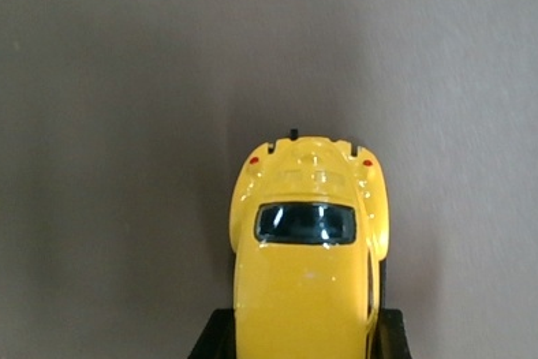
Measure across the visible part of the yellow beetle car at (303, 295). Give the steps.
Actual span ≈ 3.7 cm
Opposite edges: (234, 295), (380, 297)
Span in pixels = √((380 − 234)² + (297 − 295)²) = 146 px
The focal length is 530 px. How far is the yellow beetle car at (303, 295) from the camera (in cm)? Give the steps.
Depth = focal length × actual span / span in pixels = 530 × 3.7 / 146 = 13.4 cm
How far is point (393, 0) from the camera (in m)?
0.162
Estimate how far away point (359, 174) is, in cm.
14.0
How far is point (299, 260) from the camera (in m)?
0.128
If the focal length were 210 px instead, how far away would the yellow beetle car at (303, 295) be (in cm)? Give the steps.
Depth = focal length × actual span / span in pixels = 210 × 3.7 / 146 = 5.3 cm
